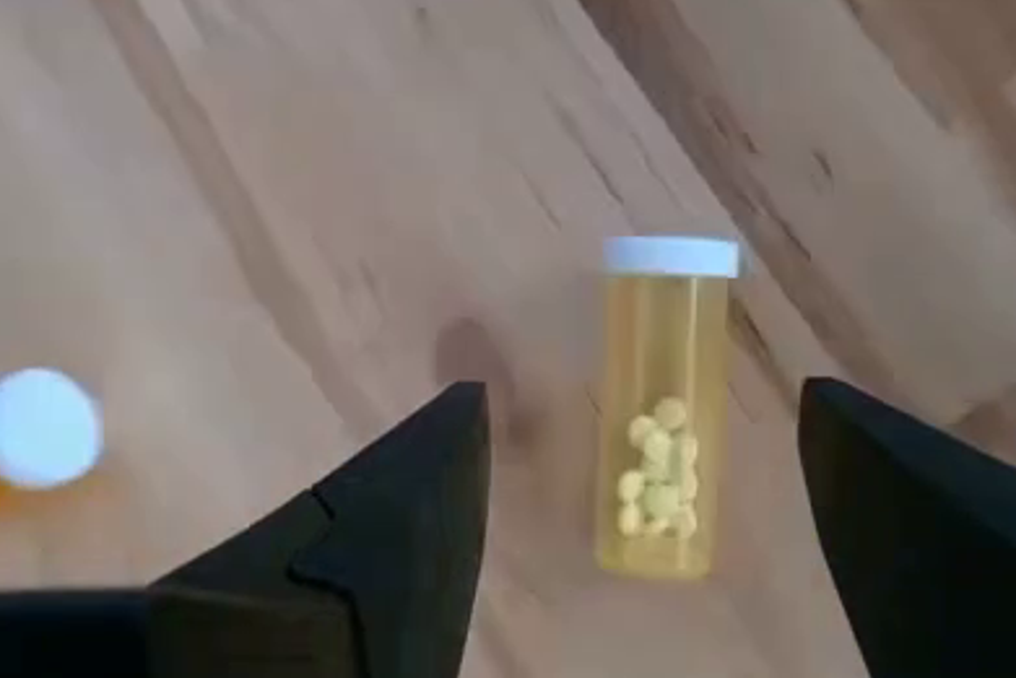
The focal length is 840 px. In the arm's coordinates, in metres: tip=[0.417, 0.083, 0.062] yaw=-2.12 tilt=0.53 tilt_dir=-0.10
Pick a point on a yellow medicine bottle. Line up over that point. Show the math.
Yellow medicine bottle: pixel (669, 411)
Going straight down, the gripper lands at: (708, 395)
Gap right in the image ≈ -0.007 m
Gap up in the image ≈ -0.003 m
Image right, in the arm's axes = (cos(yaw), sin(yaw)) = (cos(-2.12), sin(-2.12)) = (-0.522, -0.853)
Image up, in the arm's axes = (-sin(yaw), cos(yaw)) = (0.853, -0.522)
Move = gap right · image right + gap up · image up = -0.007 · (-0.522, -0.853) + (-0.003) · (0.853, -0.522) = (0.001, 0.008) m
Goal = tip + move = (0.417, 0.083) + (0.001, 0.008) = (0.418, 0.091) m
Length of the move = √(0.001² + 0.008²) = 0.008 m
Lined up before the move (within 0.02 m)? 0.008 < 0.02, so yes
